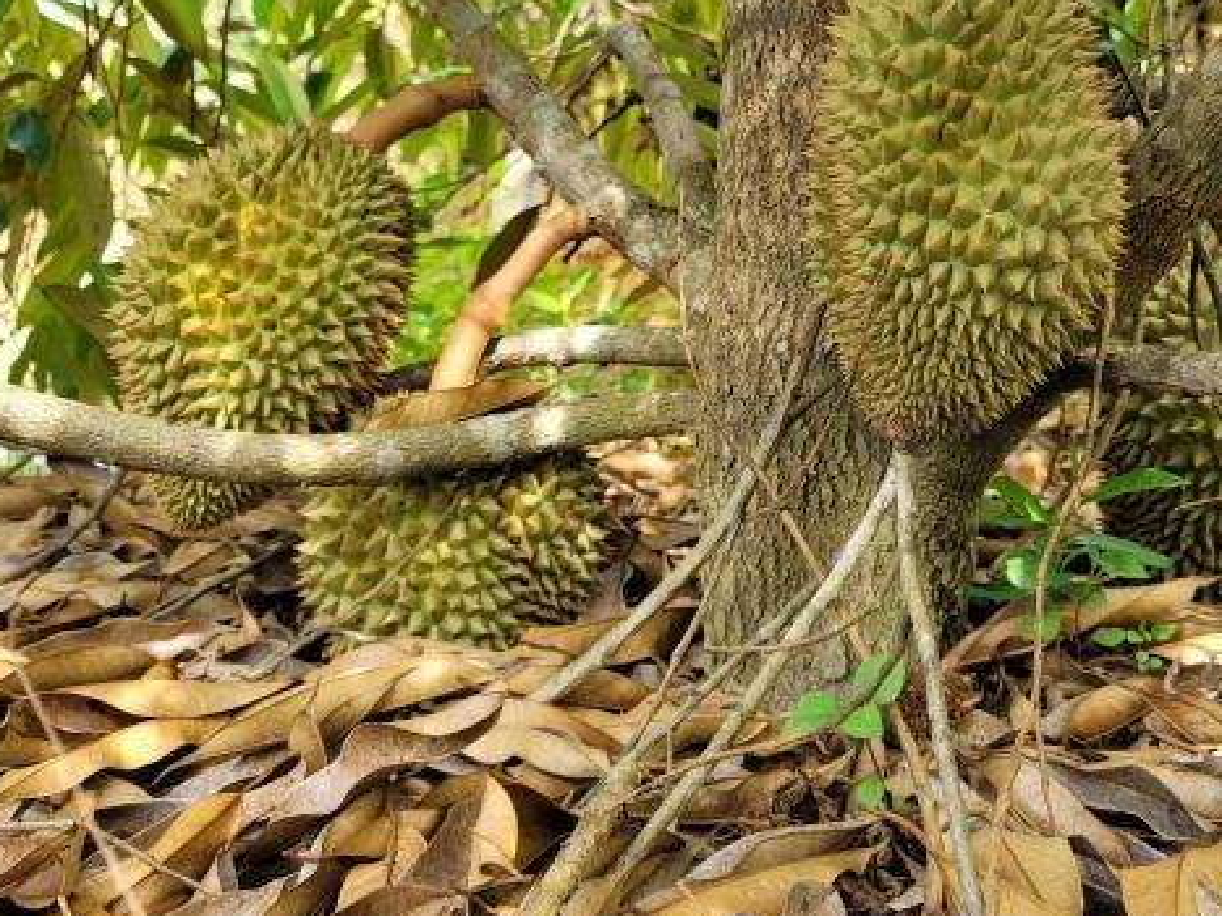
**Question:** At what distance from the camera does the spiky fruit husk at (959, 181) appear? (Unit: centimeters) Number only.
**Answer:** 101.2

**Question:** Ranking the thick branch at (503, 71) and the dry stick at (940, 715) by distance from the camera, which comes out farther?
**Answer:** thick branch

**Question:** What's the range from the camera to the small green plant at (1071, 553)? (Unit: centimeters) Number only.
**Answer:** 122.2

